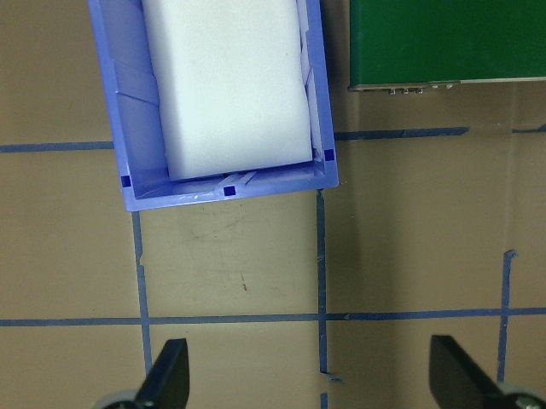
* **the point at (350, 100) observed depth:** 484 mm.
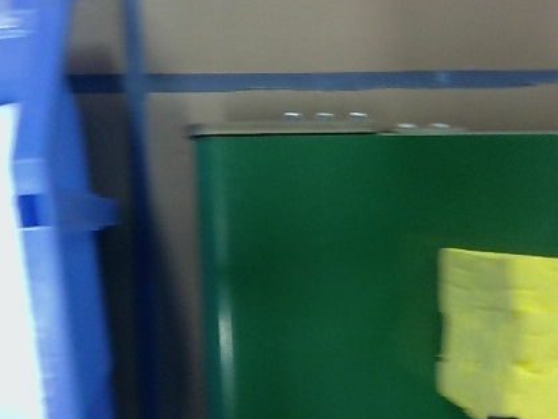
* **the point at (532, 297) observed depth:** 236 mm.
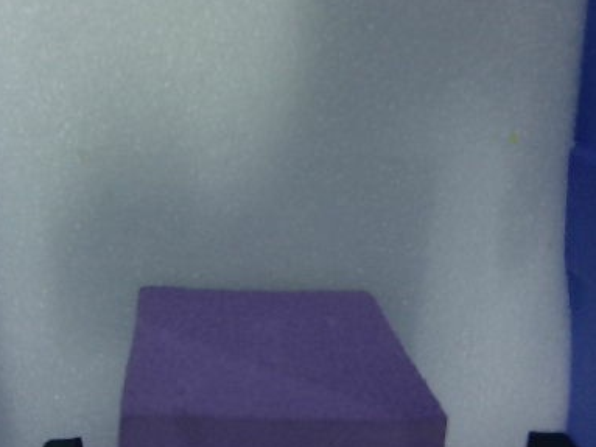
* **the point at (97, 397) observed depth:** 181 mm.
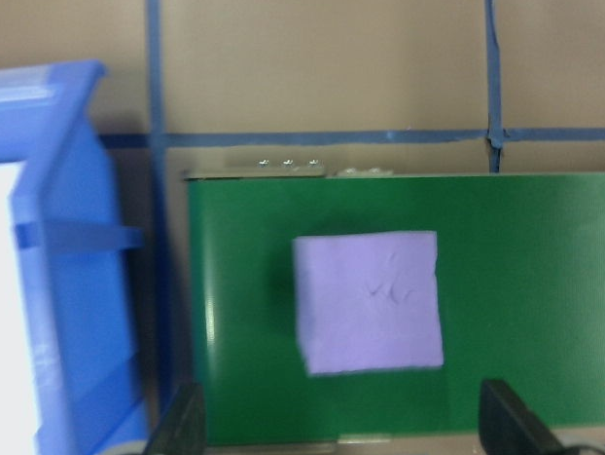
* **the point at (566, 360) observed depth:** 255 mm.
